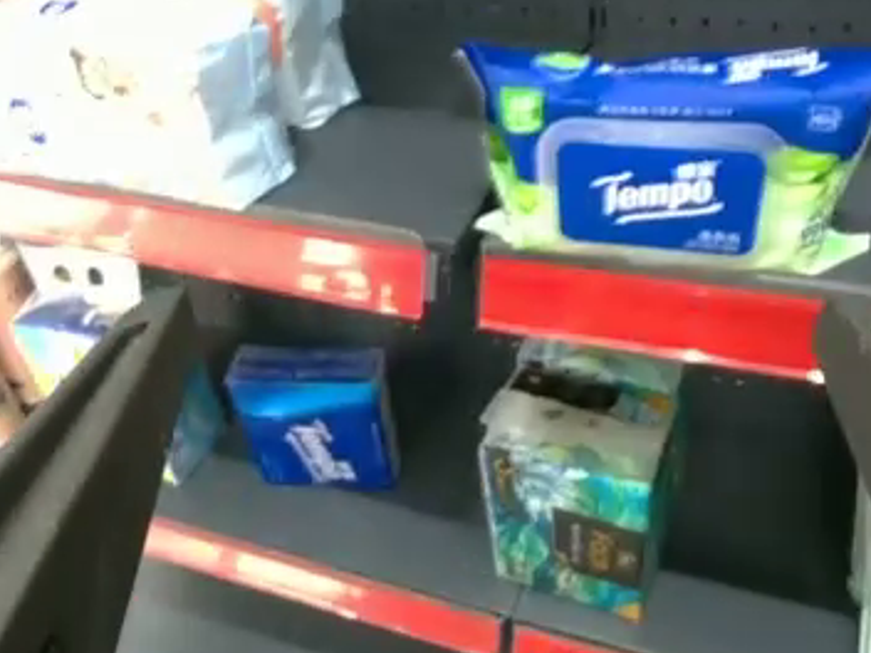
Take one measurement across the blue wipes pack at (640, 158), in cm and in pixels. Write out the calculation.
Physical span: about 17.6 cm
Opposite edges: (488, 158), (859, 158)
Span in pixels = 859 - 488 = 371 px
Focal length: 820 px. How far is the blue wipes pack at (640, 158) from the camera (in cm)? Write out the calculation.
Depth = focal length * physical span / span in pixels = 820 * 17.6 / 371 = 38.9 cm
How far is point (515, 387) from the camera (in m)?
0.666
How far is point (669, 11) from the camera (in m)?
0.635
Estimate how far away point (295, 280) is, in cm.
51.0
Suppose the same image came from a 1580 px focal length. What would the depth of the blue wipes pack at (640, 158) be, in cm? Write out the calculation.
Depth = focal length * physical span / span in pixels = 1580 * 17.6 / 371 = 75.0 cm
